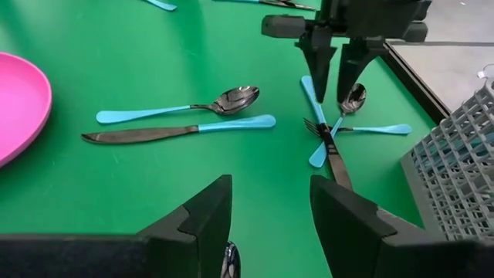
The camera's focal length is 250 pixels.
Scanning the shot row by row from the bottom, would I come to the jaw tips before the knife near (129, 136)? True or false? True.
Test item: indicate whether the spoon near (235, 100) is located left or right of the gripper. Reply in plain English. To bring the tool in line with the spoon near (235, 100), nudge it left.
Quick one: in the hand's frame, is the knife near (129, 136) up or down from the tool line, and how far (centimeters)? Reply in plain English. For the arm to point straight at the knife near (129, 136), its up/down shift in the gripper frame is 4.2 centimetres down.
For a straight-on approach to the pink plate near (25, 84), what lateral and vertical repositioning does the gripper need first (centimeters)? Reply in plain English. The in-plane displacement between the gripper axis and the pink plate near (25, 84) amounts to 27.6 centimetres left and 1.4 centimetres up.
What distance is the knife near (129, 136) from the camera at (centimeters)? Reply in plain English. The z-distance from the camera to the knife near (129, 136) is 28.7 centimetres.
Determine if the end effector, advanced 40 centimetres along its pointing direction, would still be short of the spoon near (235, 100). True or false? false
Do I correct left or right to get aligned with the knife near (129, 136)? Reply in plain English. Aligning the TCP with the knife near (129, 136) requires a shift to the left.
